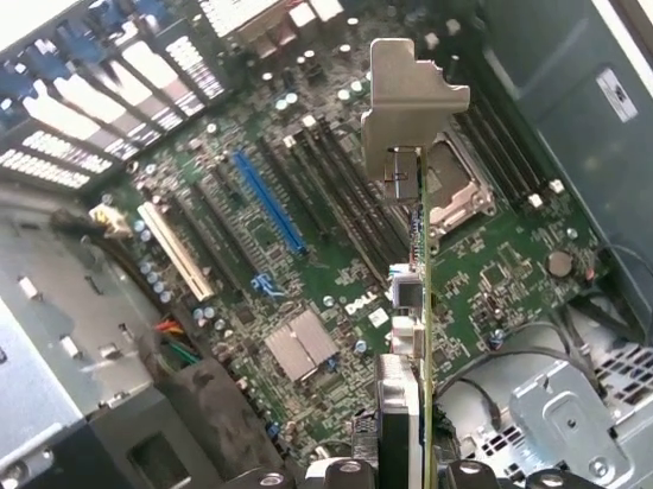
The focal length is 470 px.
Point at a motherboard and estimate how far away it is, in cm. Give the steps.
Pixel: (254, 224)
Edge pixels: (232, 54), (454, 374)
Span in the image = √((454 - 232)² + (374 - 54)²) = 389 px
Physical span ≈ 30.2 cm
Distance = focal length × physical span / span in the image = 470 × 30.2 / 389 = 36.5 cm
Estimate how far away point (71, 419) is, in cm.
22.7
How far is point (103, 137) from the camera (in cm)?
31.8
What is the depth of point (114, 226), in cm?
34.7
